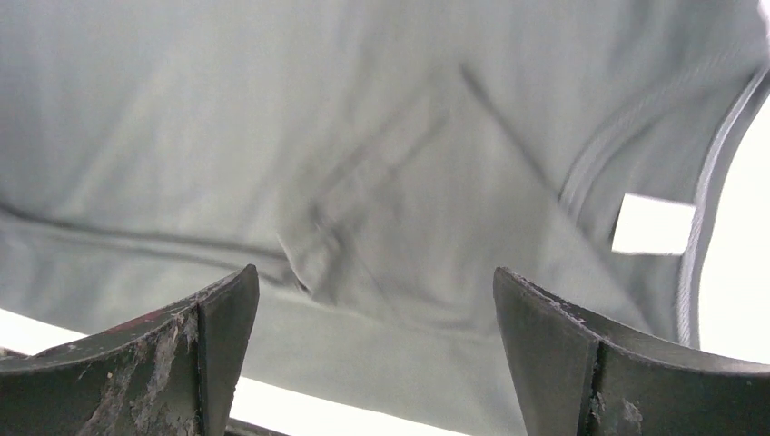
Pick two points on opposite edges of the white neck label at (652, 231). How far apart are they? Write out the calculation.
Physical size ~ 2.7 cm
Edge pixels: (648, 254), (658, 200)
Size in pixels = sqrt((658 - 648)**2 + (254 - 200)**2) = 55 px
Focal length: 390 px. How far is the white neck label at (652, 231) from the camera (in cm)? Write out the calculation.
Depth = focal length * physical size / size in pixels = 390 * 2.7 / 55 = 19.1 cm
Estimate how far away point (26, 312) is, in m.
0.354
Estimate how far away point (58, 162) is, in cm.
32.0
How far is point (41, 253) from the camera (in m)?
0.338
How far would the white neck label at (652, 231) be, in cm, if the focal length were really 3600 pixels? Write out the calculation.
Depth = focal length * physical size / size in pixels = 3600 * 2.7 / 55 = 176.7 cm
